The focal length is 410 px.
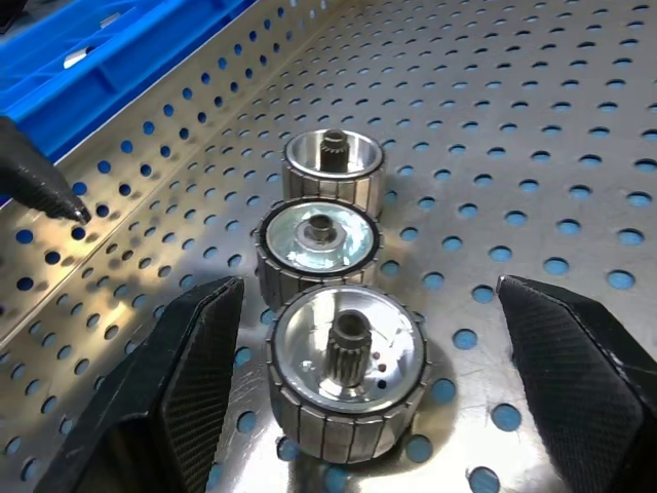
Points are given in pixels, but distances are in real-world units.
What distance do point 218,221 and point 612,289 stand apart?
144mm

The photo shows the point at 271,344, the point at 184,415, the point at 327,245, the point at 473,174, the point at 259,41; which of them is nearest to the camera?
the point at 184,415

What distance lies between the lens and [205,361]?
7.3 cm

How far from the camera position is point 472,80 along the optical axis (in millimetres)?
190

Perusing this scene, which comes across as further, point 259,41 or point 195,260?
point 259,41

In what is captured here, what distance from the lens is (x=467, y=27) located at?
0.226 meters

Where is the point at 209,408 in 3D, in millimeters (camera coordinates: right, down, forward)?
(-21, 29, 74)

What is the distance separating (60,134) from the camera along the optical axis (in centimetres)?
18.8

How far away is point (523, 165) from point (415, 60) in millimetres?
107

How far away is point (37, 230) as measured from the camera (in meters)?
0.172

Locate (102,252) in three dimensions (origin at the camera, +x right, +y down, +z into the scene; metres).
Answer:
(-0.105, 0.000, 0.190)

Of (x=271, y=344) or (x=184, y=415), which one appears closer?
(x=184, y=415)

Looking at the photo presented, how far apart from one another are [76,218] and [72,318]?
7.0 cm

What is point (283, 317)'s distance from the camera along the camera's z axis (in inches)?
3.55

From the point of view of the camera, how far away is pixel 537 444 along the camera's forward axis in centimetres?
8.8

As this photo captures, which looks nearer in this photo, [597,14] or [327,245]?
[327,245]

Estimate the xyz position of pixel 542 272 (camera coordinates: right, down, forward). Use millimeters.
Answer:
(64, 6, 118)

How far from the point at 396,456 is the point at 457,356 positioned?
30mm

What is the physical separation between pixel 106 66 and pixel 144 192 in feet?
0.211

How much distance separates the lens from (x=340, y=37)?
26.7 centimetres

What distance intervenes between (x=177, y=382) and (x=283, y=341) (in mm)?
29

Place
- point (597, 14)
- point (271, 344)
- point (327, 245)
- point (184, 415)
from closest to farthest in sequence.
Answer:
1. point (184, 415)
2. point (271, 344)
3. point (327, 245)
4. point (597, 14)

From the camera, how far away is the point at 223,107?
0.771 ft
